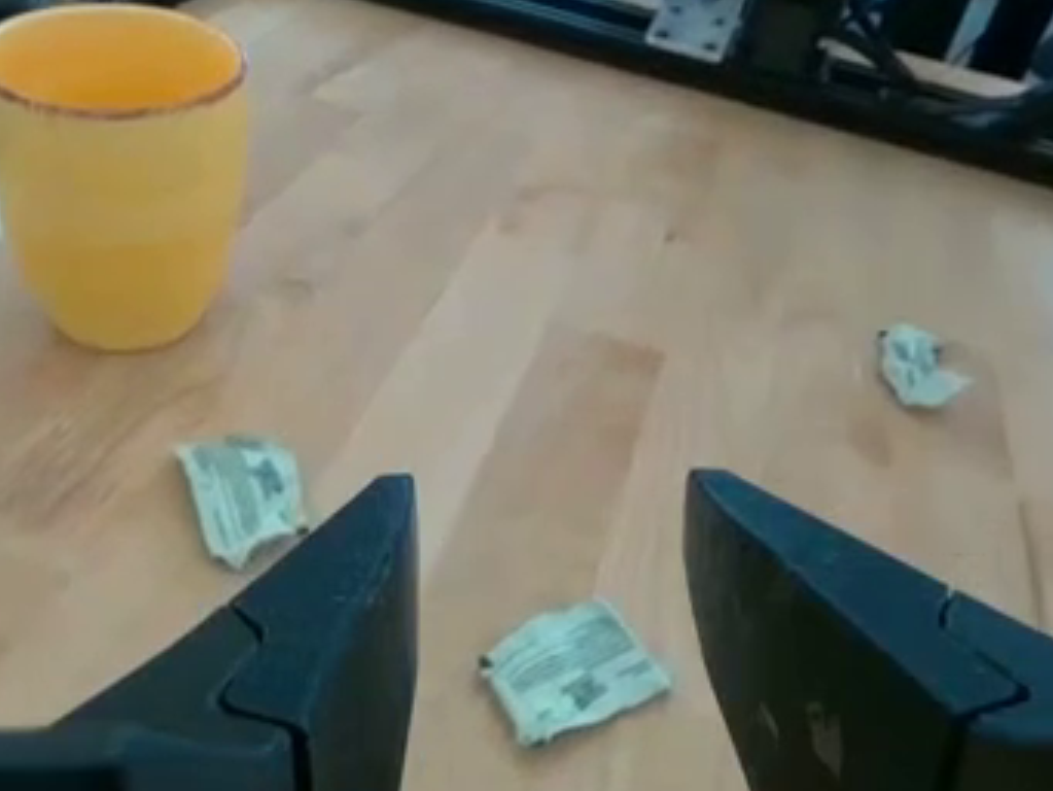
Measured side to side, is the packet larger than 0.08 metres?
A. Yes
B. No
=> B. No
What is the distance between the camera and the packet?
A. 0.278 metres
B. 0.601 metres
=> A. 0.278 metres
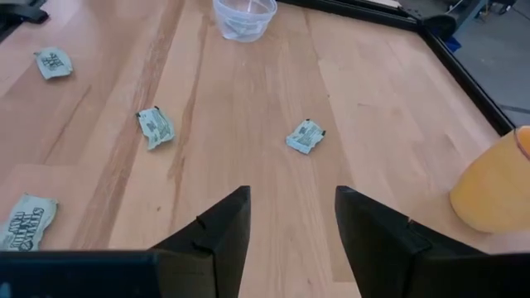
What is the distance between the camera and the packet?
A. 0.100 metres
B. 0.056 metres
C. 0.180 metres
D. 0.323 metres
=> D. 0.323 metres
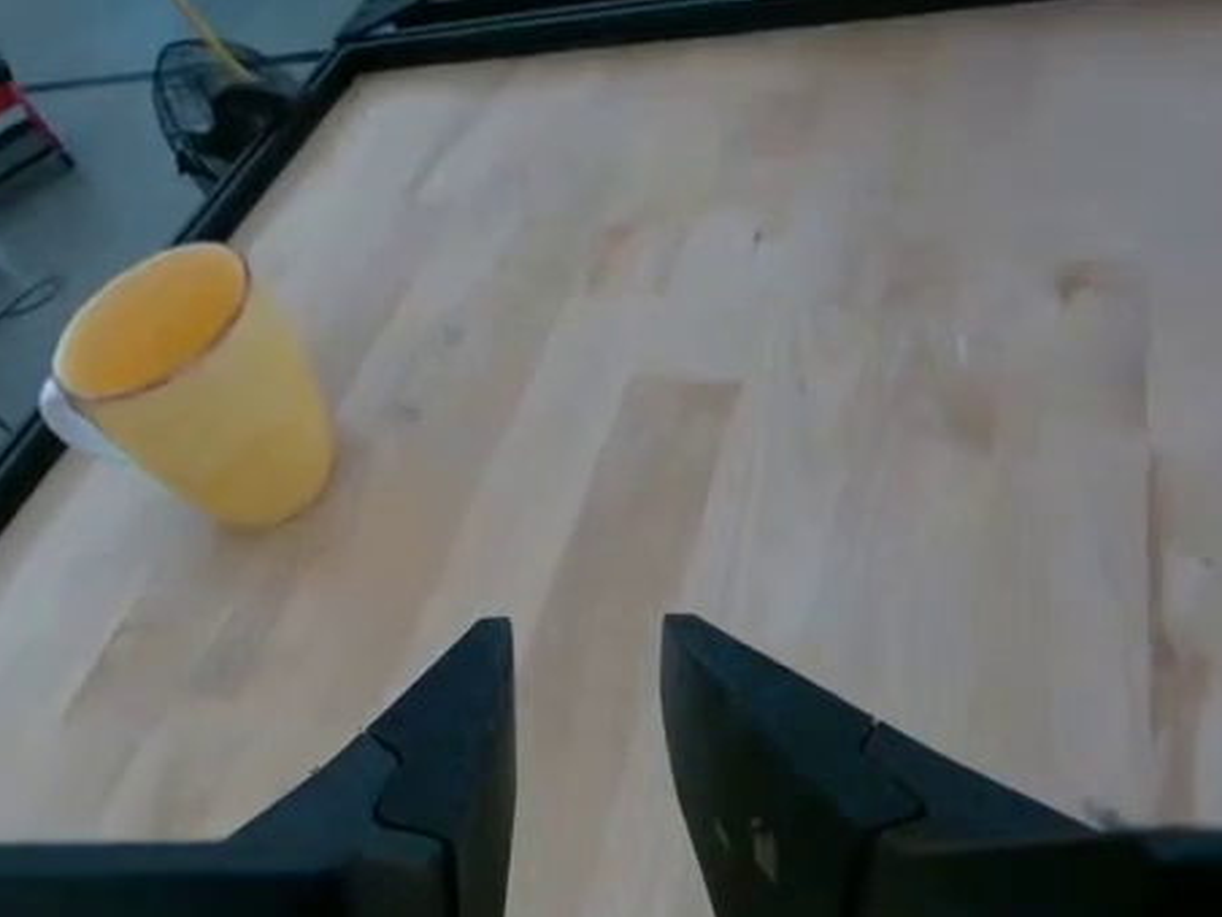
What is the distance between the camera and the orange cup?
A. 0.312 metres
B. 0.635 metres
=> A. 0.312 metres
